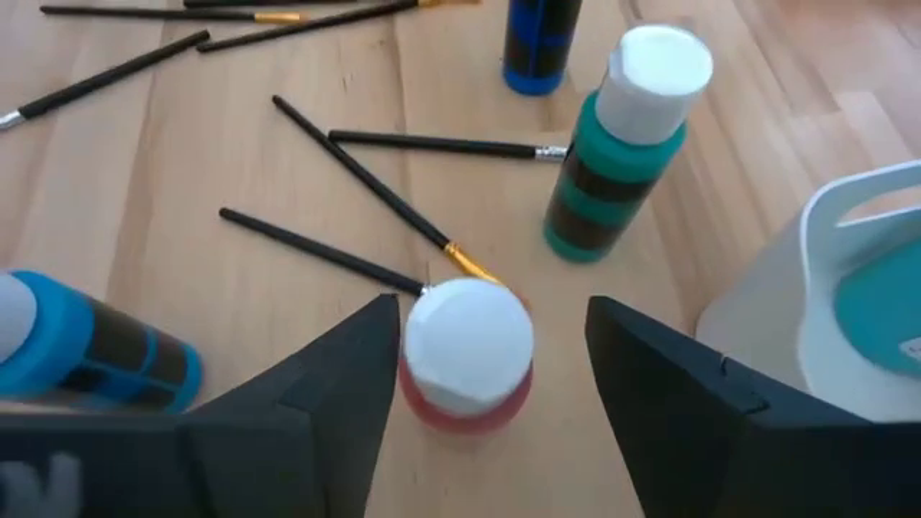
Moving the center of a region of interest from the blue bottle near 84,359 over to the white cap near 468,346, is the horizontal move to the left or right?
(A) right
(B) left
A
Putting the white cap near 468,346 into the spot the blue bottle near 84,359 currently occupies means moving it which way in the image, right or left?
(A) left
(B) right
A
